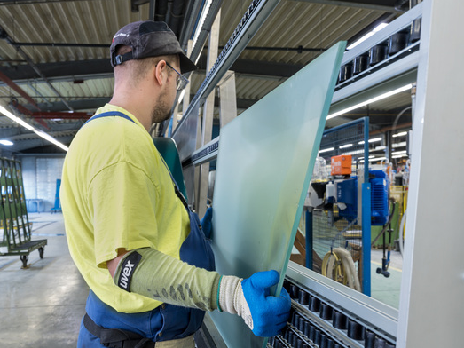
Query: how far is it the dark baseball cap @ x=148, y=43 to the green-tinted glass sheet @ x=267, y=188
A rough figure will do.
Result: 61 cm
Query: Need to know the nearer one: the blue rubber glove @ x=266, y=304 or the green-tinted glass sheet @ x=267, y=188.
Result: the blue rubber glove
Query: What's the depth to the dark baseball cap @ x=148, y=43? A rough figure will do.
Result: 126 cm
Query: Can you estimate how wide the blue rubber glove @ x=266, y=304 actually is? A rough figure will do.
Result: 12 cm
